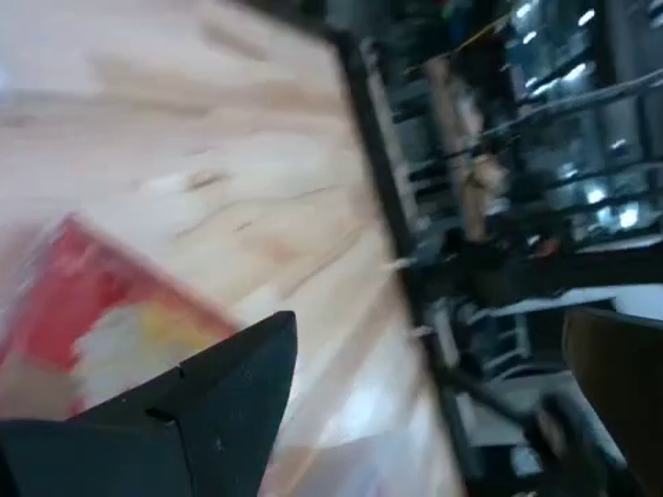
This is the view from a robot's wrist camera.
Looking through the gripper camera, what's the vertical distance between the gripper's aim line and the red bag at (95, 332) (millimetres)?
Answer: 47 down
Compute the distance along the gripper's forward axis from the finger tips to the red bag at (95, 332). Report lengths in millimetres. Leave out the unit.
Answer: 79
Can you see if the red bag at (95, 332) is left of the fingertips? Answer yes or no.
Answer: yes
